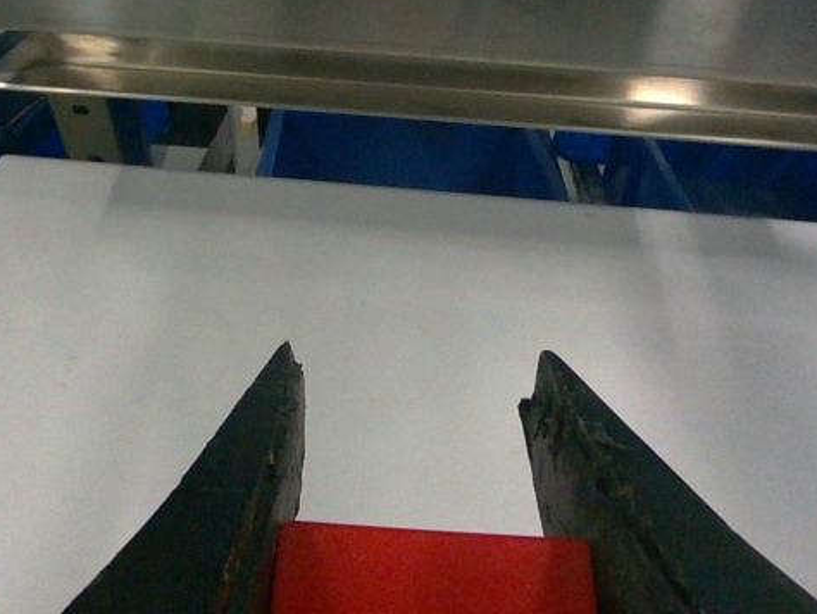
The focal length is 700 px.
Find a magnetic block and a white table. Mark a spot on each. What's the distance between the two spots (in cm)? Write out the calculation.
Magnetic block: pixel (435, 571), depth ~ 6.8 cm
White table: pixel (307, 287), depth ~ 36.0 cm
Offset in the image plane ~ 3.2 cm
Depth offset = 36.0 - 6.8 = 29.2 cm
Straight-line distance = sqrt(offset in the image plane**2 + depth offset**2) = sqrt(3.2**2 + 29.2**2) = 29.4 cm
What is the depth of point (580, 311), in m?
0.35
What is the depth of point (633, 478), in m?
0.07
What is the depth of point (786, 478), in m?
0.30
